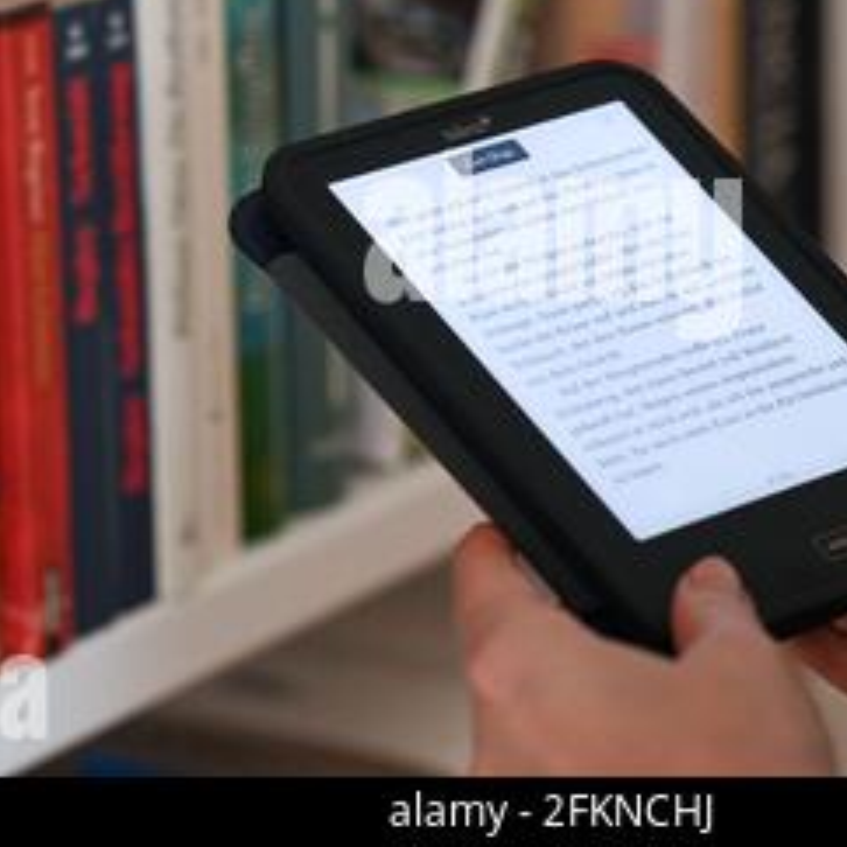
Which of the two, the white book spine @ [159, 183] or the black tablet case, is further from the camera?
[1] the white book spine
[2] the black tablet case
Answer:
1
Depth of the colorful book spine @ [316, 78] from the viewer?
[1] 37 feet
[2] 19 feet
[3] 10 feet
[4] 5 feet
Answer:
4
